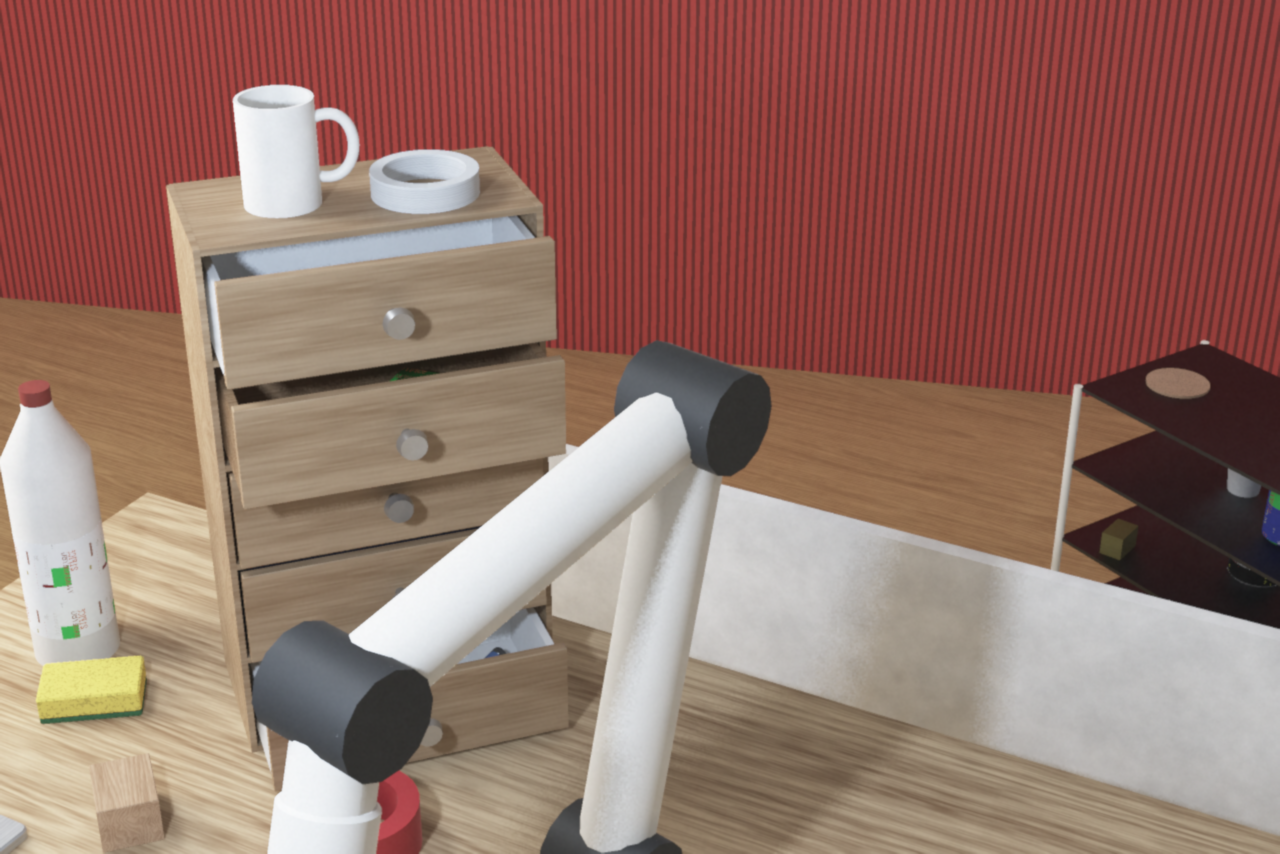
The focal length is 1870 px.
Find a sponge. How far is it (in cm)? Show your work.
Location: (92, 690)
Edges: (37, 694), (145, 685)
Apparent span = √((145 - 37)² + (694 - 685)²) = 108 px
Actual span ≈ 10.5 cm
Distance = focal length · actual span / apparent span = 1870 · 10.5 / 108 = 181.8 cm
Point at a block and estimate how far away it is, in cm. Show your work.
Location: (126, 802)
Edges: (96, 808), (157, 796)
Apparent span = √((157 - 96)² + (808 - 796)²) = 62 px
Actual span ≈ 5.4 cm
Distance = focal length · actual span / apparent span = 1870 · 5.4 / 62 = 162.9 cm
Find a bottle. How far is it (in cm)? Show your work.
Location: (58, 534)
Edges: (12, 528), (100, 514)
Apparent span = √((100 - 12)² + (528 - 514)²) = 89 px
Actual span ≈ 8.6 cm
Distance = focal length · actual span / apparent span = 1870 · 8.6 / 89 = 180.7 cm
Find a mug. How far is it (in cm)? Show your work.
Location: (285, 150)
Edges: (292, 86), (305, 213)
Apparent span = √((305 - 292)² + (213 - 86)²) = 128 px
Actual span ≈ 11.5 cm
Distance = focal length · actual span / apparent span = 1870 · 11.5 / 128 = 168.0 cm
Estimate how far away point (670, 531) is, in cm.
142.3
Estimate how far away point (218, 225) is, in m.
1.633
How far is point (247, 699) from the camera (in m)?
1.804
